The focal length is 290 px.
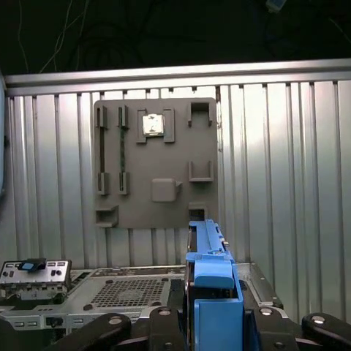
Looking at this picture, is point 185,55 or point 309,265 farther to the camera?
point 185,55

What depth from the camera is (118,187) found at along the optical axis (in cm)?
48.6

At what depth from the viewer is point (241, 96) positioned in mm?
489

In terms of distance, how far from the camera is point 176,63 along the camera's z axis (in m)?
1.311

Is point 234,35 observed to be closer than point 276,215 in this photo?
No

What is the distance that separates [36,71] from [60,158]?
107.4 cm

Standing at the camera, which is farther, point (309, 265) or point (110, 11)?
point (110, 11)

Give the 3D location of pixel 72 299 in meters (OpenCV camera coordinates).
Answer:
(-0.129, 0.157, 0.369)

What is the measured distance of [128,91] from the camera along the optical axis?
0.499 m

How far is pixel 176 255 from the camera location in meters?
0.489

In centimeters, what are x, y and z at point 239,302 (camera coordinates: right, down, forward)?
(2.7, 5.4, 12.1)

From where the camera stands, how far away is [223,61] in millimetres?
1295

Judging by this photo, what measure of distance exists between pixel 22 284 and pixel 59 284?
4.5 centimetres

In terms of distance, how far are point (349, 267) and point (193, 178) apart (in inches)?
11.97

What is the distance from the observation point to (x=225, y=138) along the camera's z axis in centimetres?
48.7

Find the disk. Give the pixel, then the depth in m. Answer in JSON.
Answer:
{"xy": [207, 256], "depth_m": 0.147}

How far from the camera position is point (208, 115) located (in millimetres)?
464

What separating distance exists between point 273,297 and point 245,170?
0.709 feet
